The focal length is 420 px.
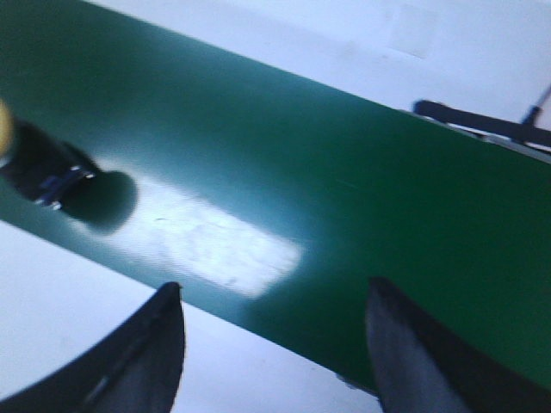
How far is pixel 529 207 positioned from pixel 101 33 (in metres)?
0.27

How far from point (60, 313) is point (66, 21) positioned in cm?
19.7

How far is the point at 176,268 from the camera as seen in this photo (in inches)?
9.16

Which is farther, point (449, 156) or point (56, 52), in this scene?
point (56, 52)

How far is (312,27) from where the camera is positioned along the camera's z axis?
0.34 meters

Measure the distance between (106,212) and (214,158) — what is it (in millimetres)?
68

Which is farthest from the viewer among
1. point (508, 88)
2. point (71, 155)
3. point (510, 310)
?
point (508, 88)

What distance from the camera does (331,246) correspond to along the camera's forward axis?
23.2 cm

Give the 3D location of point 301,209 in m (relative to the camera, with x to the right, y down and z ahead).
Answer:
(0.016, 0.007, 0.236)

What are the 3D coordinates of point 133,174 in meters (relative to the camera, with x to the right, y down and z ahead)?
(-0.080, -0.013, 0.244)

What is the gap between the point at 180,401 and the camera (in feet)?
0.94

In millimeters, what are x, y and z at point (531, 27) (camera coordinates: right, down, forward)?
(202, -131, 332)

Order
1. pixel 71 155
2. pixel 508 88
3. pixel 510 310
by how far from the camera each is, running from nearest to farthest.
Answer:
pixel 510 310
pixel 71 155
pixel 508 88

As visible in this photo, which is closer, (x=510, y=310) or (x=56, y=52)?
(x=510, y=310)

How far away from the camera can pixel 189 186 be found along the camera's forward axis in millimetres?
241

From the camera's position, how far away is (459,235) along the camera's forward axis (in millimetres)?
231

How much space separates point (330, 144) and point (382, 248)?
0.07 m

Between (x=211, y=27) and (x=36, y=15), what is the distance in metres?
0.12

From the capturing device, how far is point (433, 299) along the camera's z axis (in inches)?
8.86

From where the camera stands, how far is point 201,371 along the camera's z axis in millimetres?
290

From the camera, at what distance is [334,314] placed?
8.87 inches

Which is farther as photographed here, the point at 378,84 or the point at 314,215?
the point at 378,84

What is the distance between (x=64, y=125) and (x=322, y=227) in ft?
0.53
